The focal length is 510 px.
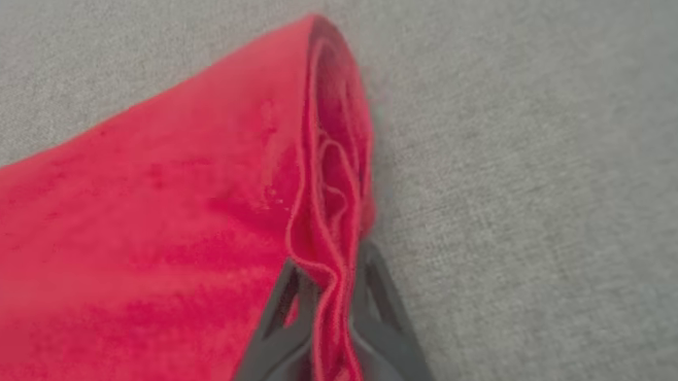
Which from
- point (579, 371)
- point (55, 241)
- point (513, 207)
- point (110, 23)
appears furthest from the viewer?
point (110, 23)

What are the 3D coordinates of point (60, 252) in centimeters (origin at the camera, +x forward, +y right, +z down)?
(13.1, -7.3, 1.6)

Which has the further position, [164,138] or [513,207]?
[164,138]

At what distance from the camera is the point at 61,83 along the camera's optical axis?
0.20 metres

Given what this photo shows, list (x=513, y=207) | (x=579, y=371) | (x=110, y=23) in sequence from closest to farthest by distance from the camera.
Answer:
(x=579, y=371) < (x=513, y=207) < (x=110, y=23)

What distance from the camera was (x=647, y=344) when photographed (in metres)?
0.09

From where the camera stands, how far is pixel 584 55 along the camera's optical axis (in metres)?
0.13

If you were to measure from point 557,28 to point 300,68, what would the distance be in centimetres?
6.9

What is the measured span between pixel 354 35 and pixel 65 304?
109 mm

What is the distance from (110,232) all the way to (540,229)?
10.3 centimetres

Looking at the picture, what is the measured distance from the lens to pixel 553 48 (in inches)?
5.17

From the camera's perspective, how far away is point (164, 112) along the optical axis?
14.0 cm

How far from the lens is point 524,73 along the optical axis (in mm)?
130

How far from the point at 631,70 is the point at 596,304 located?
5.9cm

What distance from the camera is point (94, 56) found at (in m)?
0.20

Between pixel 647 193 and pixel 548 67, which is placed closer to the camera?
pixel 647 193

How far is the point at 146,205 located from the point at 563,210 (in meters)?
0.10

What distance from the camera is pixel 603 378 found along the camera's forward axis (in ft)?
0.29

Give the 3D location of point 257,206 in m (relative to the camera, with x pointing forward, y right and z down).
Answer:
(0.115, -0.019, 0.004)

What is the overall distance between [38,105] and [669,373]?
0.21 m

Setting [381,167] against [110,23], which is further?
[110,23]

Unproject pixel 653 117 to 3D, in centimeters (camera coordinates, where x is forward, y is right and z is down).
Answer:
(11.3, 6.9, -1.6)

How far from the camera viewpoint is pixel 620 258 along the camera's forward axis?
99 mm
